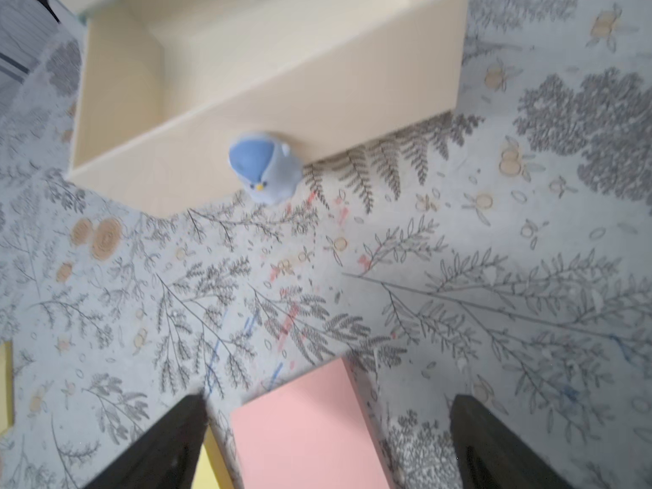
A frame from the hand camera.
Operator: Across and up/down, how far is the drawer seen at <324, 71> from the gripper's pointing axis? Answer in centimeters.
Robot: left: 0.2 cm / up: 9.5 cm
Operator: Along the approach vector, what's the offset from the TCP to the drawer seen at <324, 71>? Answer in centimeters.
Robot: 5.4 cm
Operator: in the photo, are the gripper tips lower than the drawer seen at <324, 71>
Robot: yes
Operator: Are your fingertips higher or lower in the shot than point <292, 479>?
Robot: higher
